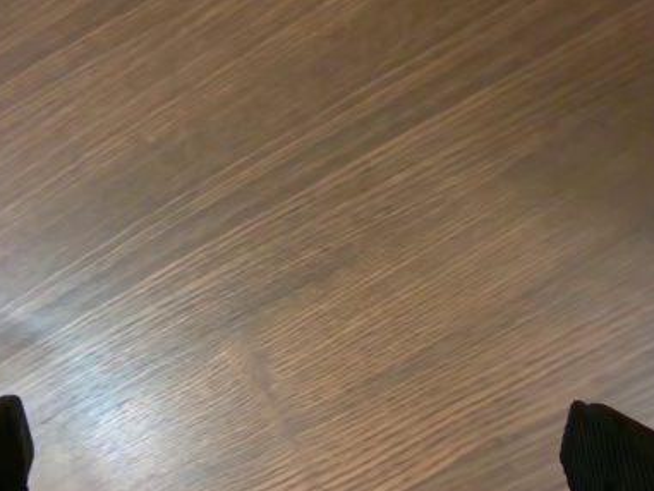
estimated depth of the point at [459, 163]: 0.256m
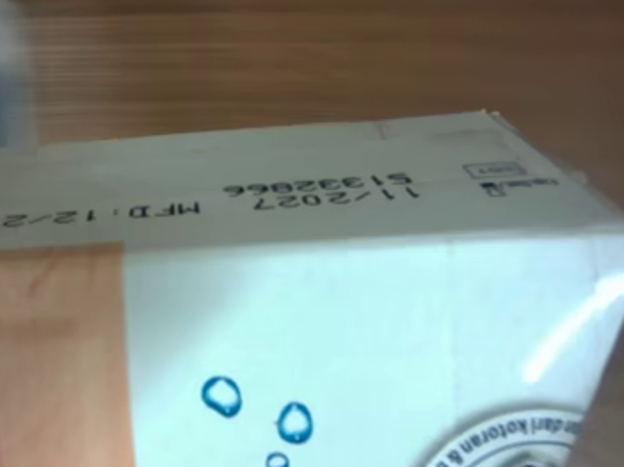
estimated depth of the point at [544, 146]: 0.273m
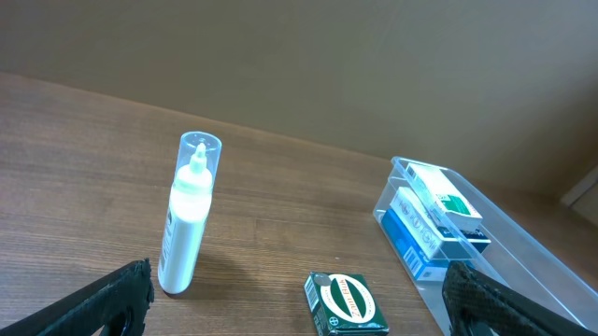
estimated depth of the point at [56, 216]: 0.292m
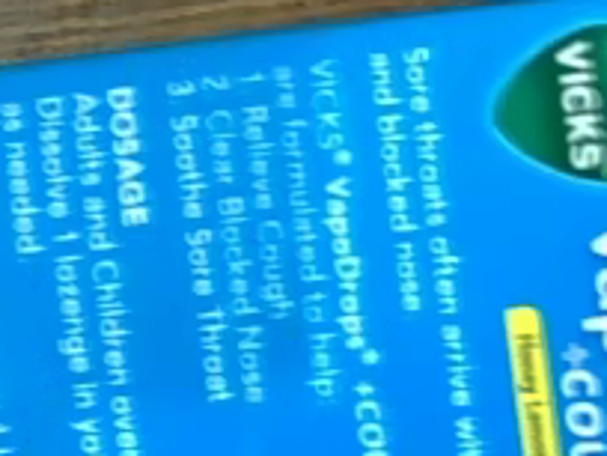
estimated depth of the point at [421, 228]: 0.067m
